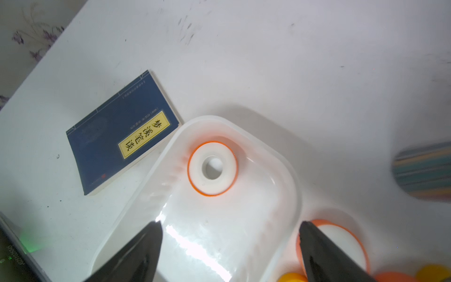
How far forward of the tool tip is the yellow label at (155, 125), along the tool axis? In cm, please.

18.4 centimeters

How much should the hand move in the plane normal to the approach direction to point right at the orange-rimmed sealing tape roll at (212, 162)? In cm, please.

Left: 2.4 centimeters, then down: 4.9 centimeters

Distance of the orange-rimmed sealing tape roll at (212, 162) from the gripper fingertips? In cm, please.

15.2 centimeters

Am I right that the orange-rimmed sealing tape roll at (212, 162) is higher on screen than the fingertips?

Yes

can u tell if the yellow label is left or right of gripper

Left

